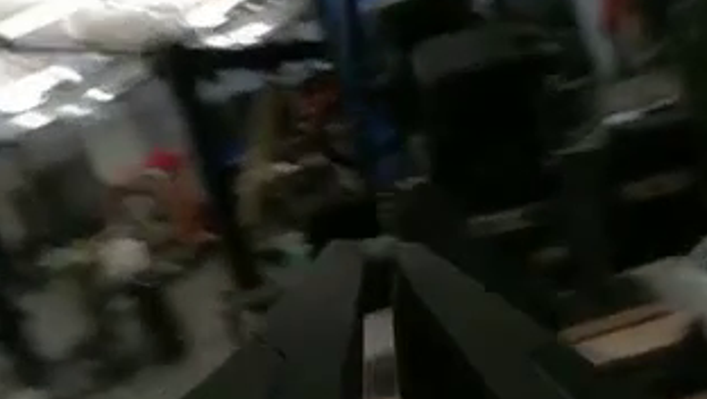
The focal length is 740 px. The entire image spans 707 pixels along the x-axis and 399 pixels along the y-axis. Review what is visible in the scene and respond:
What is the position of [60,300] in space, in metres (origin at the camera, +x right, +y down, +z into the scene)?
(-1.765, 0.604, 4.349)

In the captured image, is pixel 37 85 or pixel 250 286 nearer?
pixel 250 286

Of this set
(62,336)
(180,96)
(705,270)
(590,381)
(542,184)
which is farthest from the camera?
(62,336)

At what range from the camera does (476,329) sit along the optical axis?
7.7cm

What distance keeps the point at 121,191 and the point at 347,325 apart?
4817 millimetres

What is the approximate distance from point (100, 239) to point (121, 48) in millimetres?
1282

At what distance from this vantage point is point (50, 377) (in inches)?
168.90

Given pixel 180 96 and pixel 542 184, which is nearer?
pixel 542 184

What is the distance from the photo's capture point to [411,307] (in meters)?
0.088

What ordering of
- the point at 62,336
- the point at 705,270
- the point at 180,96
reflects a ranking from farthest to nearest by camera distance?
1. the point at 62,336
2. the point at 180,96
3. the point at 705,270

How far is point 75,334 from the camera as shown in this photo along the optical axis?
436.7cm

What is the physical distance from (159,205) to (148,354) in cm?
94.3

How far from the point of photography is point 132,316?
4.506 m

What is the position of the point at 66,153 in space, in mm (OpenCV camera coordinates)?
(-1832, -296, 4564)

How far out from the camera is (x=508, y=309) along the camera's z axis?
0.273 feet

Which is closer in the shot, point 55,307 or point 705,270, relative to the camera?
point 705,270

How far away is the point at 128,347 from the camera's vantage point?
14.680ft

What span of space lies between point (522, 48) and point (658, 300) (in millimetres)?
646

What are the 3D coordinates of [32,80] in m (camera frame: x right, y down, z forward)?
(-2.061, -0.761, 4.543)

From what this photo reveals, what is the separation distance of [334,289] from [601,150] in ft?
0.908

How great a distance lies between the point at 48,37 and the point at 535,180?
4789 mm

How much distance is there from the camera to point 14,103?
4468mm

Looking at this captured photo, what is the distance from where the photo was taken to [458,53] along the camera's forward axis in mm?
347
